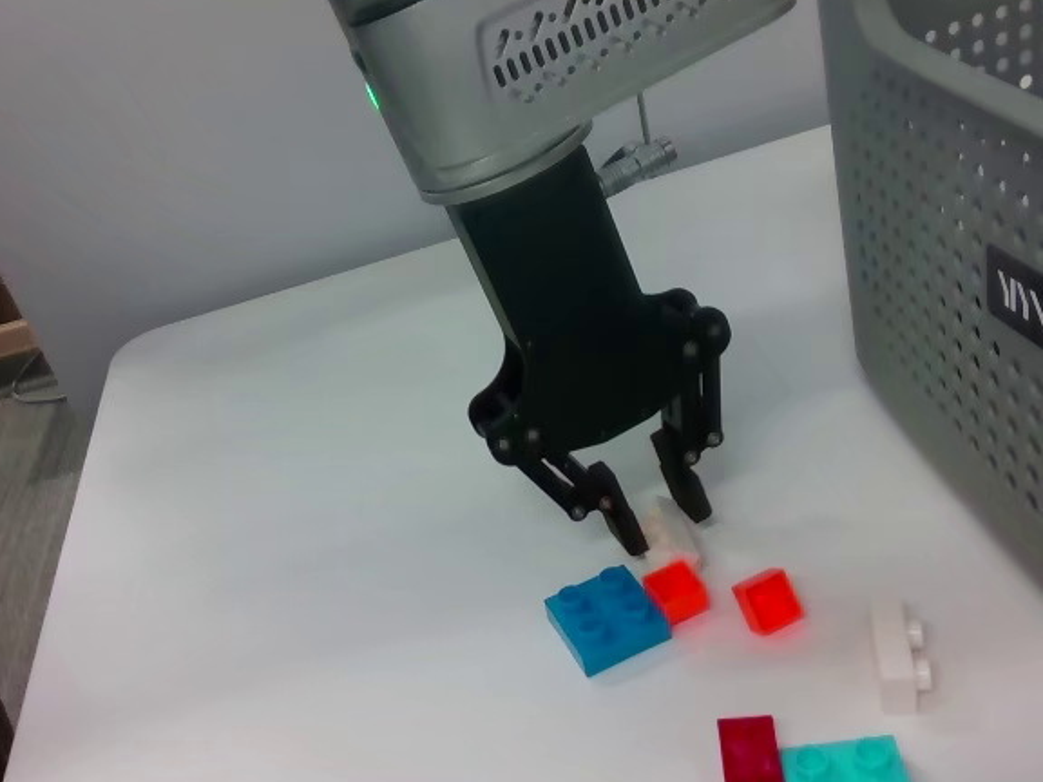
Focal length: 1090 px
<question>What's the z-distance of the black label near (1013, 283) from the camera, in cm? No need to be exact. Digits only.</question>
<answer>30</answer>
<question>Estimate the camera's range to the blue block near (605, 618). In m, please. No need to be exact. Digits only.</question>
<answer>0.36</answer>
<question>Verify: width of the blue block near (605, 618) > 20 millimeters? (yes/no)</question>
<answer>yes</answer>
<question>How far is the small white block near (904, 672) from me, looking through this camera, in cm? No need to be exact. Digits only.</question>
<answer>31</answer>
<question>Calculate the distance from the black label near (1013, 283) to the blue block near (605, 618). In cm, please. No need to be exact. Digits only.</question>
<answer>16</answer>
